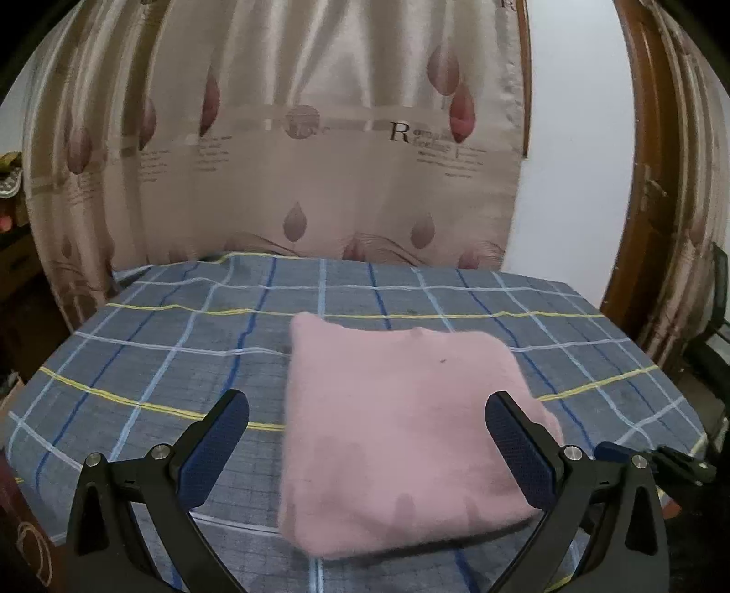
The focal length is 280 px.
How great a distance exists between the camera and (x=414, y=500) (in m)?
0.140

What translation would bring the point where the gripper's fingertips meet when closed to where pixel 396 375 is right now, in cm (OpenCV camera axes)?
(2.6, 2.5, 10.8)

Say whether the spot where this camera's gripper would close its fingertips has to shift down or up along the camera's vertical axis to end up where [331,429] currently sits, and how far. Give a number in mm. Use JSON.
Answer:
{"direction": "down", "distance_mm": 51}

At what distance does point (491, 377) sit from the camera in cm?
23.5

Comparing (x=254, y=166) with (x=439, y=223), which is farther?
(x=439, y=223)

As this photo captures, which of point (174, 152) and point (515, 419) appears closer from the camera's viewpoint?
point (515, 419)

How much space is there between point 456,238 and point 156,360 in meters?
0.642

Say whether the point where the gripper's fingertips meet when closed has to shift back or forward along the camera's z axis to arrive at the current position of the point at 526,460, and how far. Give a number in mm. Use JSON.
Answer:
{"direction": "back", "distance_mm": 63}

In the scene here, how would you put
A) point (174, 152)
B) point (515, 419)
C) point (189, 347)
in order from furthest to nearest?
point (174, 152)
point (189, 347)
point (515, 419)

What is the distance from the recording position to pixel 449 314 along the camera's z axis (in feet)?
1.611

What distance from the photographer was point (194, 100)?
0.389 m

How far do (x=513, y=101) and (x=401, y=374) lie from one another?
26.16 inches

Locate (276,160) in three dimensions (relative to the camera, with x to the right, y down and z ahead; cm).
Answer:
(-18.9, -31.1, 51.6)

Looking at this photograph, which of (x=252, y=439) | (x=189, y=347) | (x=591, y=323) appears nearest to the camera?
(x=252, y=439)

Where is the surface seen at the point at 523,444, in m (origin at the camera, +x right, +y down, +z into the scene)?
(0.050, 0.044, 0.071)

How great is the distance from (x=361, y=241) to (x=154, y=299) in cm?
46.4

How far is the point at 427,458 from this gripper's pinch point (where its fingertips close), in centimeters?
9.0

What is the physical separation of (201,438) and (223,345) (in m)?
0.318

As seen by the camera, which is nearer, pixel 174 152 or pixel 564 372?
pixel 564 372

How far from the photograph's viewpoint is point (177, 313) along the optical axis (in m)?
0.405

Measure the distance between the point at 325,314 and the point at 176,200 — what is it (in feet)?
1.512

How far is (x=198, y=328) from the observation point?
376mm

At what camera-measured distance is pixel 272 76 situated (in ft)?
1.352

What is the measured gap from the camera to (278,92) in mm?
437

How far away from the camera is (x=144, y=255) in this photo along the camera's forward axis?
0.570 metres

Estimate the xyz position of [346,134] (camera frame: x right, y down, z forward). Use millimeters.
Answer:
(-41, -356, 500)

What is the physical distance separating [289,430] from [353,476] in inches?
2.25
